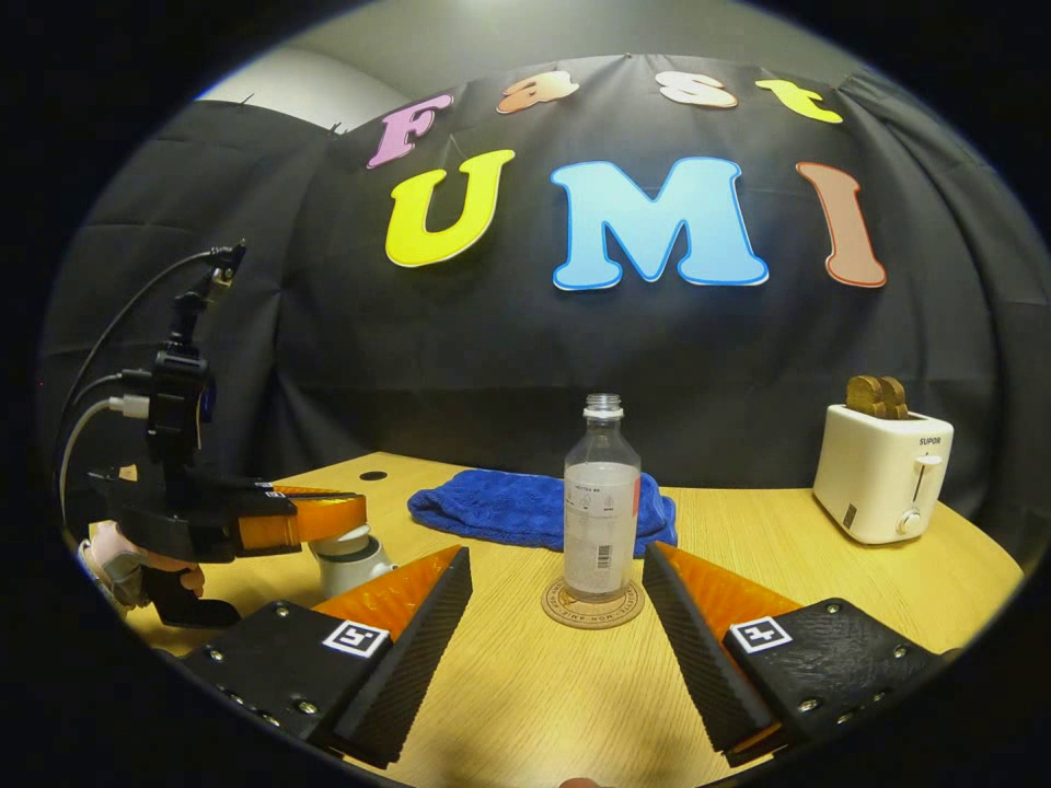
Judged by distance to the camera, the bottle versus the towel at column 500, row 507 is closer.
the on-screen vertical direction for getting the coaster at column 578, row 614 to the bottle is up
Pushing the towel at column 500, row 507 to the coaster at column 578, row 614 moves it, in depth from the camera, closer
